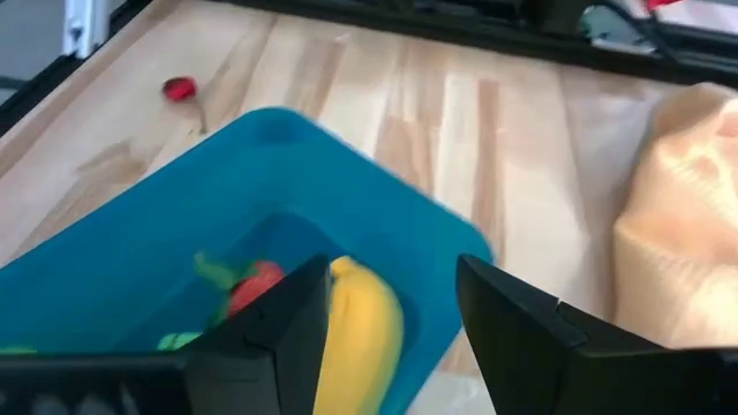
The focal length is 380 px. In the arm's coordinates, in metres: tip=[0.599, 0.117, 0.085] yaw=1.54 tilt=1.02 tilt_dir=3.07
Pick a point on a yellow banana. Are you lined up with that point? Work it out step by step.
Yellow banana: pixel (363, 329)
Spot straight below the gripper: (384, 335)
Error right in the picture ≈ -0.008 m
Error up in the picture ≈ 0.002 m
Picture right, in the arm's axes = (cos(yaw), sin(yaw)) = (cos(1.54), sin(1.54)) = (0.031, 1.000)
Picture up, in the arm's axes = (-sin(yaw), cos(yaw)) = (-1.000, 0.031)
Move = error right · picture right + error up · picture up = -0.008 · (0.031, 1.000) + 0.002 · (-1.000, 0.031) = (-0.002, -0.008) m
New position = tip + move = (0.599, 0.117) + (-0.002, -0.008) = (0.597, 0.109) m
Length of the move = √((-0.002)² + (-0.008)²) = 0.008 m
Lined up (within 0.02 m)? 0.008 < 0.02, so yes
